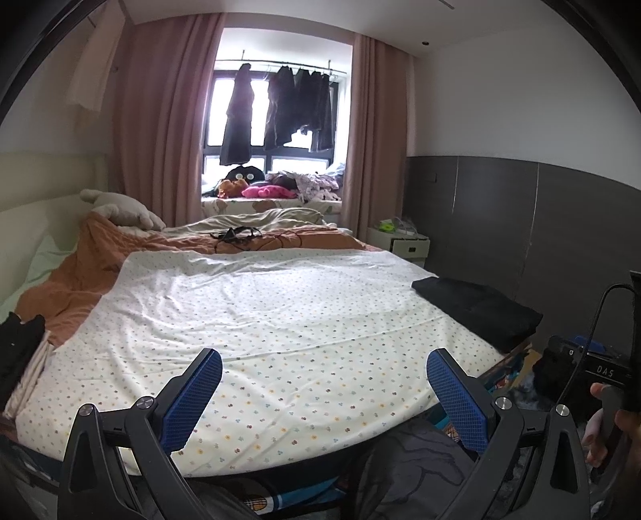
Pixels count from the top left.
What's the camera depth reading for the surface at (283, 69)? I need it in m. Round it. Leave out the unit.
1.78
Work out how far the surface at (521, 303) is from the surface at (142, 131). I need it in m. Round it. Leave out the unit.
2.88
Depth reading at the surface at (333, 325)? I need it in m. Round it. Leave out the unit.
0.59
